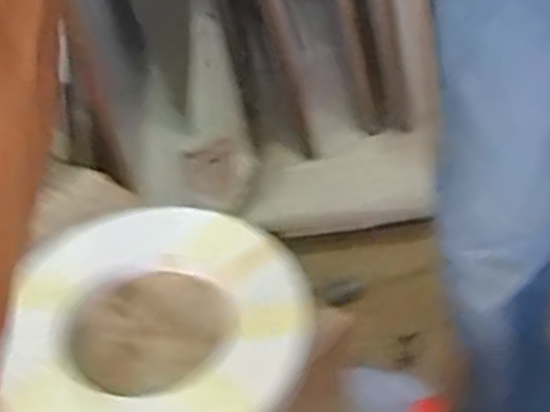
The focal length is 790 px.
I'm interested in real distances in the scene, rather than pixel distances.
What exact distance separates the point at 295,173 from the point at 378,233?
15.0cm

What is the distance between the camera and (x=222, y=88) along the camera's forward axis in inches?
53.06

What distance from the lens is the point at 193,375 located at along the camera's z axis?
68.7cm

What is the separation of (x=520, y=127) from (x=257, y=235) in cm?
30.5

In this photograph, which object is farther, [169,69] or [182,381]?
[169,69]

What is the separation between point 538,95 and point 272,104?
2.328ft

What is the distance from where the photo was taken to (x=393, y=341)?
1.06 meters

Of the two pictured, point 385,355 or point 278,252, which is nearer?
point 278,252

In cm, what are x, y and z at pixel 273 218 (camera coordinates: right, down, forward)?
(-0.2, 1.9, 116.5)

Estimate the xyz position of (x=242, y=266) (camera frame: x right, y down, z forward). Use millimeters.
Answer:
(-31, 58, 757)

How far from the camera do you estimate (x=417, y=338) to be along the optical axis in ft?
3.47

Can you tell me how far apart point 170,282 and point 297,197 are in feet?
1.44

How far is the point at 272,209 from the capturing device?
1.17 metres

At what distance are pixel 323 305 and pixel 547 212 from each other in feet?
0.69

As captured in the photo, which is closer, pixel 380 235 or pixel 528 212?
pixel 528 212

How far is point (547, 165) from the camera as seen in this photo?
57.1cm

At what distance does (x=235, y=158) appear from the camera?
112.5 cm

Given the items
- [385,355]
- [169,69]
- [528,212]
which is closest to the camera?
[528,212]

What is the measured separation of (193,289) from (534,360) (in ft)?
1.09

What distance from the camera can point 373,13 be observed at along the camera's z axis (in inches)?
42.28

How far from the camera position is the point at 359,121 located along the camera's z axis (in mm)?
1188

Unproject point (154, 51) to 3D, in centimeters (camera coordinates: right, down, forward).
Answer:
(-20.4, -25.8, 137.1)

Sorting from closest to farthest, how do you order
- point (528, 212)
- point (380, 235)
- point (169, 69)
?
point (528, 212) < point (380, 235) < point (169, 69)
